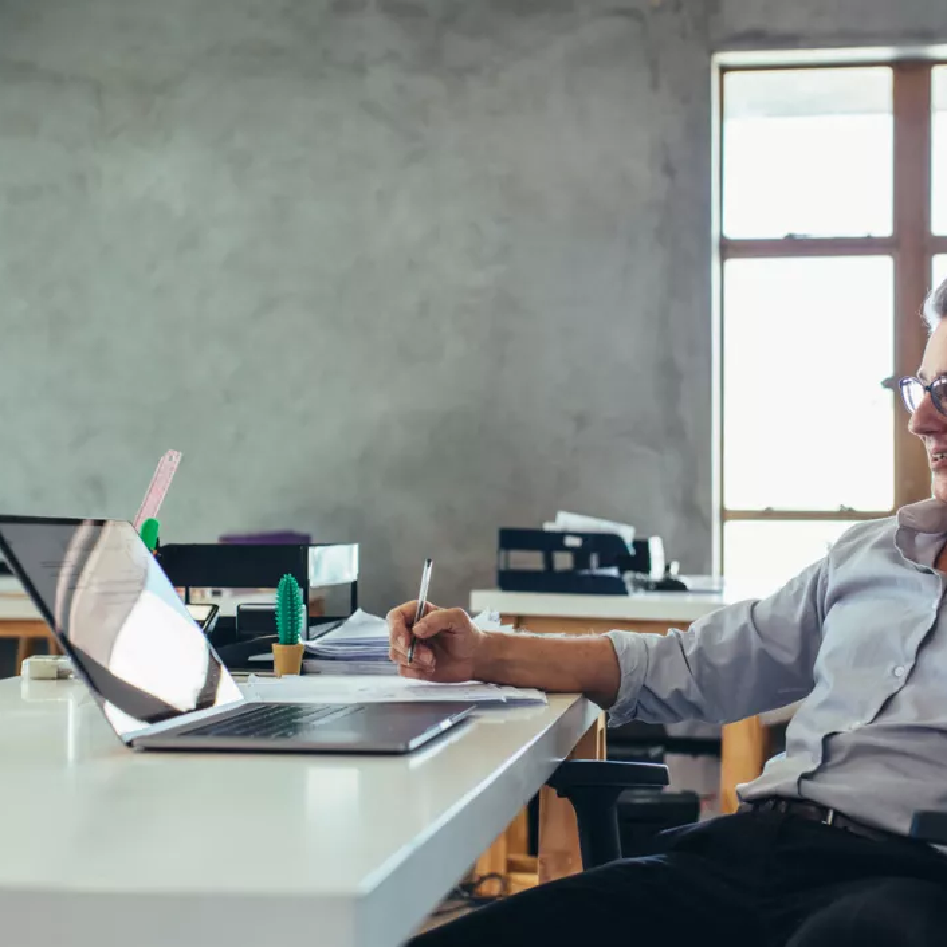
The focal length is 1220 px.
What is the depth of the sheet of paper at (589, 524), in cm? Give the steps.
Edges: (543, 523), (635, 536)
Actual size ≈ 25.2 cm
Size in the image = √((635 − 543)² + (536 − 523)²) = 93 px
Depth = focal length × actual size / size in the image = 1220 × 25.2 / 93 = 330.6 cm
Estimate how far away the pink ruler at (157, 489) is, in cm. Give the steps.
Edges: (172, 450), (140, 526)
Actual size ≈ 9.8 cm
Size in the image = √((172 − 140)² + (526 − 450)²) = 82 px
Depth = focal length × actual size / size in the image = 1220 × 9.8 / 82 = 145.8 cm
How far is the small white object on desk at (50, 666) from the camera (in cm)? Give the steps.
Edges: (20, 668), (74, 668)
Actual size ≈ 5.9 cm
Size in the image = 74 − 20 = 54 px
Depth = focal length × actual size / size in the image = 1220 × 5.9 / 54 = 133.3 cm
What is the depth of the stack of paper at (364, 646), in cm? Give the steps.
Edges: (250, 660), (511, 631)
Actual size ≈ 32.4 cm
Size in the image = √((511 − 250)² + (660 − 631)²) = 263 px
Depth = focal length × actual size / size in the image = 1220 × 32.4 / 263 = 150.3 cm
